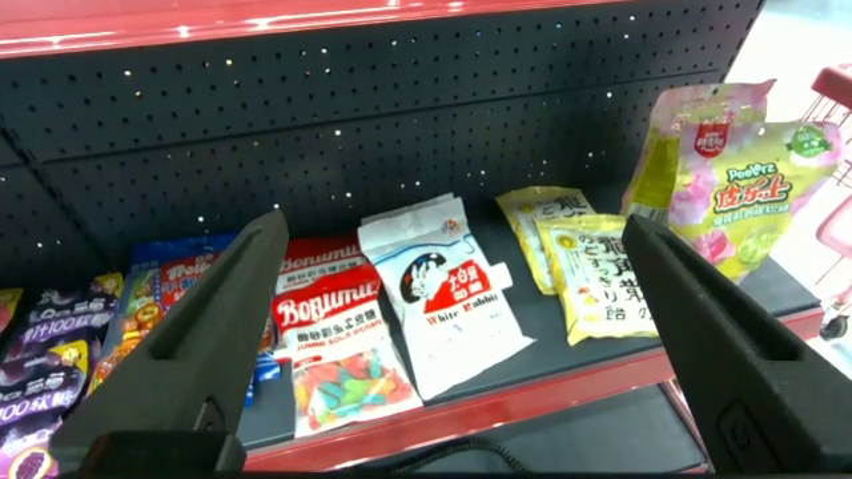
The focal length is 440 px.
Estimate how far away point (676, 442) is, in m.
0.80
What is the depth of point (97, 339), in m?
0.48
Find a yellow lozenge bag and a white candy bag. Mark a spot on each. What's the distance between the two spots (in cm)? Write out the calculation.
Yellow lozenge bag: at (605, 306), depth ≈ 50.6 cm
White candy bag: at (462, 333), depth ≈ 47.8 cm
Offset in the image plane ≈ 16.9 cm
Depth offset = 50.6 - 47.8 = 2.8 cm
Straight-line distance = sqrt(offset in the image plane^2 + depth offset^2) = sqrt(16.9^2 + 2.8^2) = 17.1 cm
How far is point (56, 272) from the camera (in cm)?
55.4
